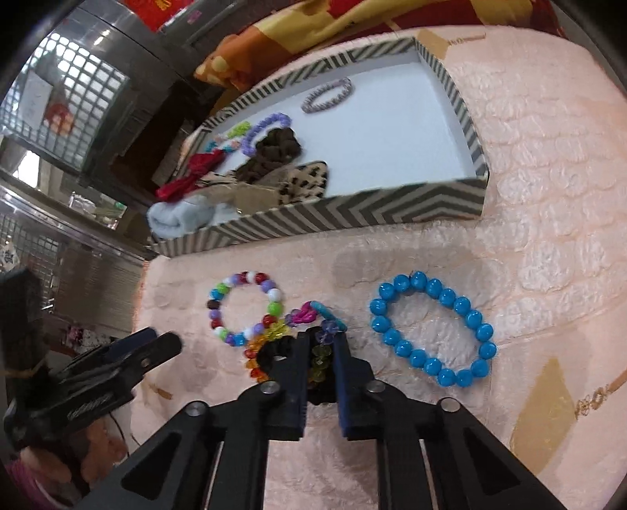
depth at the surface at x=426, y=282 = 12 centimetres
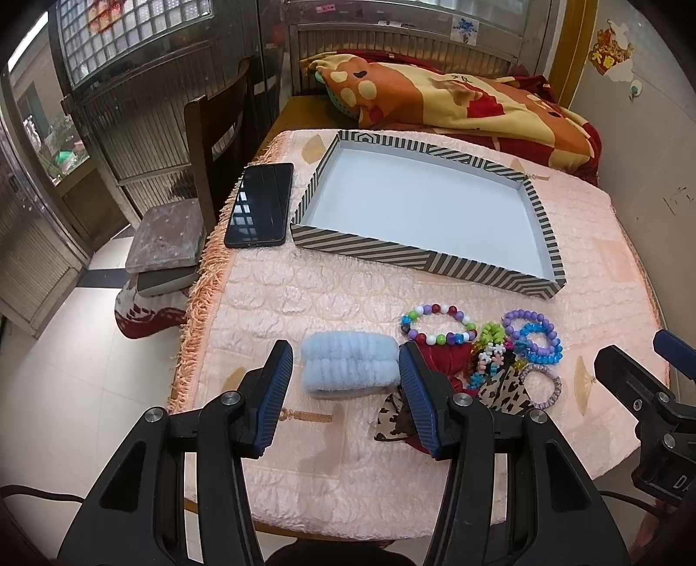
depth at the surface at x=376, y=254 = 27 centimetres
